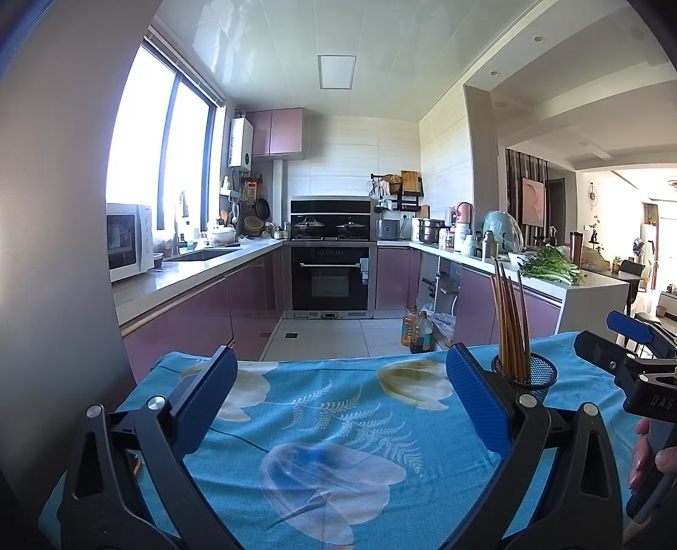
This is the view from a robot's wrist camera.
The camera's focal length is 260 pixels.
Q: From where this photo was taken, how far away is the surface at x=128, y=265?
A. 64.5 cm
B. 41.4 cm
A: A
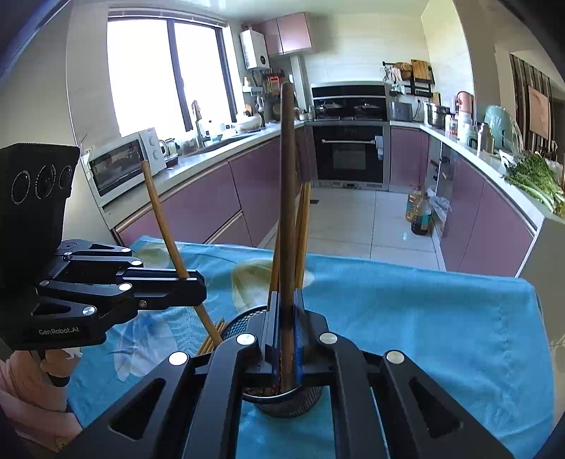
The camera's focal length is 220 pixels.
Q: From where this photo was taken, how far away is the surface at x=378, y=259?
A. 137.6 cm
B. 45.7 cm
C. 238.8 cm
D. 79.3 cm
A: A
